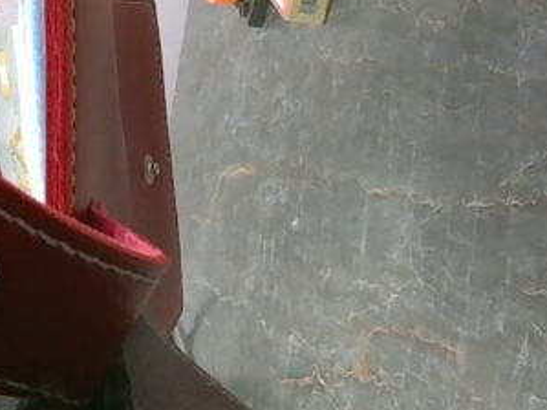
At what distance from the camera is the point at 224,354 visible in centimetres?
51.6

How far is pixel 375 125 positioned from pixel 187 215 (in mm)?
327

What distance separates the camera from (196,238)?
2.017ft

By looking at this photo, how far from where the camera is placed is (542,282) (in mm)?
241

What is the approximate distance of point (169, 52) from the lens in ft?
2.552

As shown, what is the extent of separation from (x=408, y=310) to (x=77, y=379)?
22.8cm

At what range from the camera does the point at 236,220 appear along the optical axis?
1.695ft

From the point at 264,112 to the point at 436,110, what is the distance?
0.193 meters

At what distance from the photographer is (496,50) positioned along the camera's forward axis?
0.272 metres

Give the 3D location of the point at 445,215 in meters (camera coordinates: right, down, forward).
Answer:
(0.056, 0.003, 0.289)

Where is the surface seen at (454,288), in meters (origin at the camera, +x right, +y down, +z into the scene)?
(0.057, 0.027, 0.280)

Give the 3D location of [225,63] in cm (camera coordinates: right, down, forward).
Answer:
(-3.6, -10.3, 58.1)

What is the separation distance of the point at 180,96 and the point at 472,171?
471 mm

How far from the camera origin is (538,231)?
0.244 metres

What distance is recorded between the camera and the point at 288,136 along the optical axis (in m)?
0.444

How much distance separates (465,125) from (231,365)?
10.35 inches

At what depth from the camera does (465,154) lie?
11.11 inches
